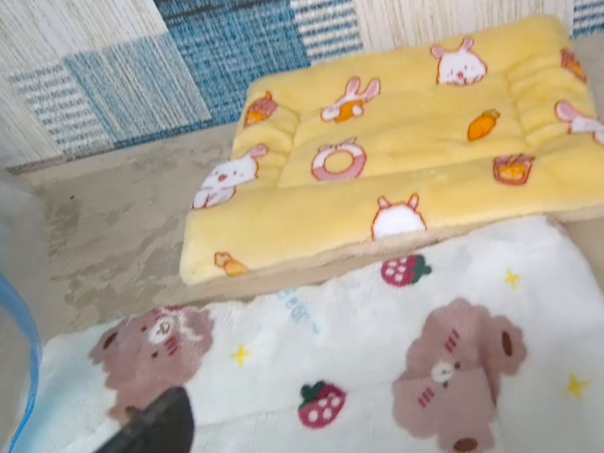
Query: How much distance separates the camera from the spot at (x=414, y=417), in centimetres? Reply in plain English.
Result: The spot at (x=414, y=417) is at a depth of 24.3 centimetres.
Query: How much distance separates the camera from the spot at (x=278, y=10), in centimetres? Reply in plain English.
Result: The spot at (x=278, y=10) is at a depth of 50.2 centimetres.
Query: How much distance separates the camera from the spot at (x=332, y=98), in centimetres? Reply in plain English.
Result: The spot at (x=332, y=98) is at a depth of 47.5 centimetres.
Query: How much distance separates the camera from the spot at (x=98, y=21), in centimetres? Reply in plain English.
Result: The spot at (x=98, y=21) is at a depth of 54.1 centimetres.
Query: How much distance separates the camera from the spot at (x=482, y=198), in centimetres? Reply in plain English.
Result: The spot at (x=482, y=198) is at a depth of 30.1 centimetres.
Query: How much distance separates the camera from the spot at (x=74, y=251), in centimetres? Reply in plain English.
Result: The spot at (x=74, y=251) is at a depth of 49.6 centimetres.
